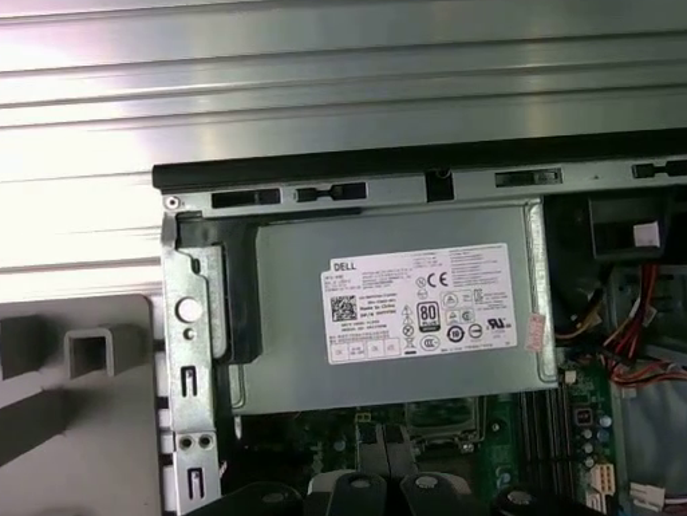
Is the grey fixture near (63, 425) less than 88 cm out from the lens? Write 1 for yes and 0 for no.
1
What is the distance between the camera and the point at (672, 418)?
37.1 cm
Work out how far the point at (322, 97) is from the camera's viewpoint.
37.8 cm
